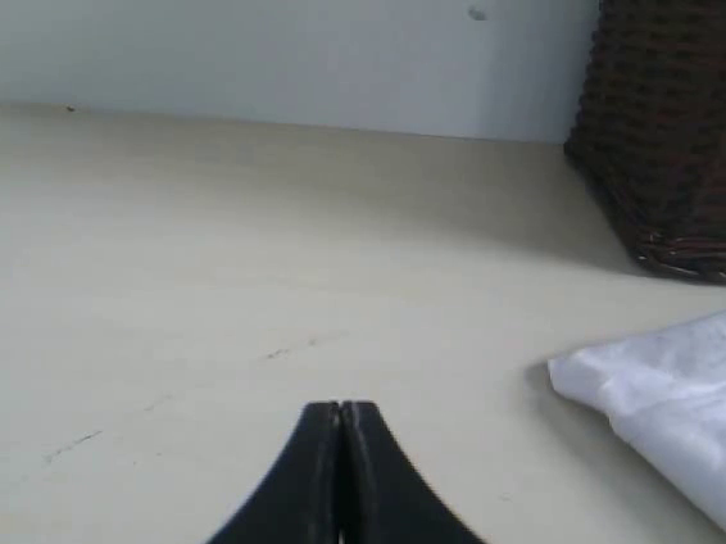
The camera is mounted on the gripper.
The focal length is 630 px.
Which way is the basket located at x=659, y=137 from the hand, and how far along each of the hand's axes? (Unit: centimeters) 22.6 cm to the right, 0.8 cm up and 35.5 cm forward
